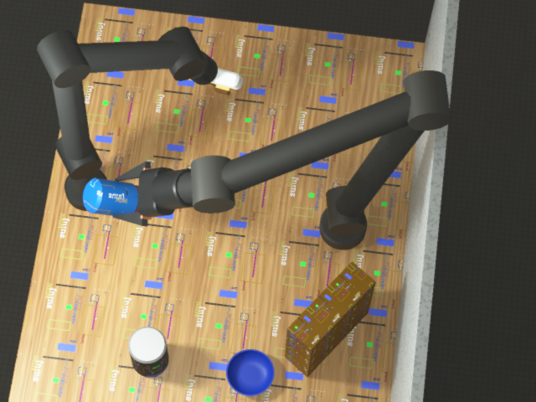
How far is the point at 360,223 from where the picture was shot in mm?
3111

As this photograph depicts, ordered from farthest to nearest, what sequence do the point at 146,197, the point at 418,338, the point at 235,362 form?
the point at 235,362, the point at 146,197, the point at 418,338

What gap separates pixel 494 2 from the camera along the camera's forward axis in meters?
4.247

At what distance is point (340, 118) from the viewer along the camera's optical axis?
106.15 inches

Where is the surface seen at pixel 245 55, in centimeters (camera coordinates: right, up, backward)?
(-4.8, 31.2, -338.7)

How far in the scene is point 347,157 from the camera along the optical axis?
10.837ft

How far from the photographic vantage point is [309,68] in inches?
133.00

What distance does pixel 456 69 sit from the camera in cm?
417.2

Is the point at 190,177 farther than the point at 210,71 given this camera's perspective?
No

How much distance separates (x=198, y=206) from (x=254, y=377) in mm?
530

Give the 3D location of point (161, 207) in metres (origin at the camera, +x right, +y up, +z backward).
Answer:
(-0.192, -0.011, -2.841)

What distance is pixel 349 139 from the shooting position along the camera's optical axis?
8.803ft

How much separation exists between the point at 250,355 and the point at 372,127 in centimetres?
66.2

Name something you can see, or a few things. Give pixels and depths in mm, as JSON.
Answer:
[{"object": "jar", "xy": [110, 197], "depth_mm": 2958}, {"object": "can", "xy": [148, 352], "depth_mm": 3028}]

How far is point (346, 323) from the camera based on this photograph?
3055 mm

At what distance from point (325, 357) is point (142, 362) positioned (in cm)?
37.0

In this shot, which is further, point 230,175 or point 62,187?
point 62,187

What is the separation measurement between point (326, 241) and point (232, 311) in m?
0.241
